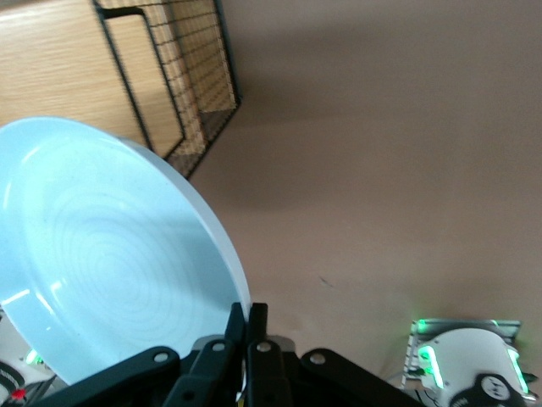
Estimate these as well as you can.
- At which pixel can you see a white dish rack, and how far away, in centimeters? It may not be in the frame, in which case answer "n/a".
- n/a
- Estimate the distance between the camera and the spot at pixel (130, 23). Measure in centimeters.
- about 26cm
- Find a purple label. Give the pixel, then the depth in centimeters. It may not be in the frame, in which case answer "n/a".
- n/a
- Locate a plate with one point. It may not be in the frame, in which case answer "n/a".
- (102, 264)
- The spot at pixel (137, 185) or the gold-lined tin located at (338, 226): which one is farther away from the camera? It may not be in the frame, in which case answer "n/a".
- n/a
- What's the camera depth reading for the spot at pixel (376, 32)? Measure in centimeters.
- about 38cm
